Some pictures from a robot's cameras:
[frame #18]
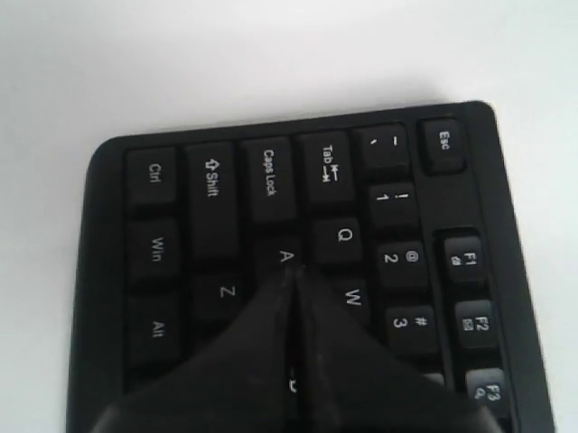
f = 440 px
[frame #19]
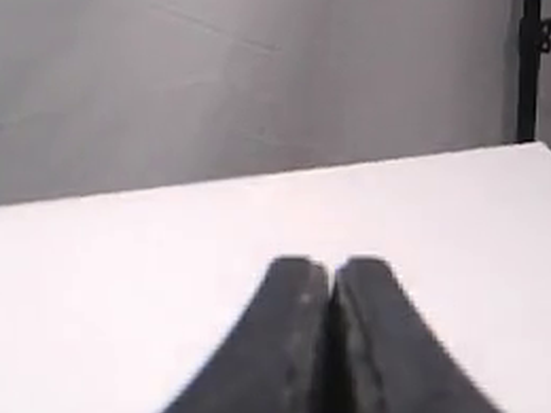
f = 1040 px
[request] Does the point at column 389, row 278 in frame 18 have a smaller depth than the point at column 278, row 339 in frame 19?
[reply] No
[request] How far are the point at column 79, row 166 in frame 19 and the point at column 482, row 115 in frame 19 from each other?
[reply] 48.7 centimetres
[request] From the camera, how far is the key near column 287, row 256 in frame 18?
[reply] 13.8 centimetres
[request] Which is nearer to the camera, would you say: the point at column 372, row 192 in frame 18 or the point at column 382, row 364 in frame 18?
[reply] The point at column 382, row 364 in frame 18
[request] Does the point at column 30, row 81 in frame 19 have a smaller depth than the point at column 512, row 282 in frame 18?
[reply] No
